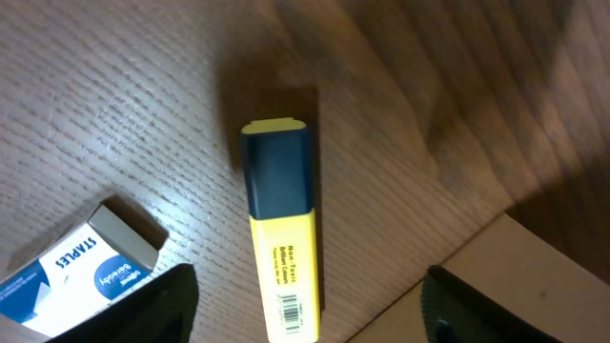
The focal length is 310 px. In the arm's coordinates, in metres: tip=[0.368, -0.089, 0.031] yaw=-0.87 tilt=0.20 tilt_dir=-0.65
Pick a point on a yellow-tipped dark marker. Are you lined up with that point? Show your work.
Yellow-tipped dark marker: at (276, 138)
Spot straight below the gripper: (292, 234)
Error right in the picture ≈ -0.005 m
Error up in the picture ≈ 0.038 m
Picture right, in the arm's axes = (cos(yaw), sin(yaw)) = (cos(-0.87), sin(-0.87)) = (0.645, -0.764)
Picture up, in the arm's axes = (-sin(yaw), cos(yaw)) = (0.764, 0.645)
Move = error right * picture right + error up * picture up = -0.005 * (0.645, -0.764) + 0.038 * (0.764, 0.645) = (0.026, 0.028) m
Goal = tip + move = (0.368, -0.089) + (0.026, 0.028) = (0.394, -0.061) m
Length of the move = sqrt(0.026^2 + 0.028^2) = 0.038 m
Lined up (within 0.02 m)? 0.038 >= 0.02, so no
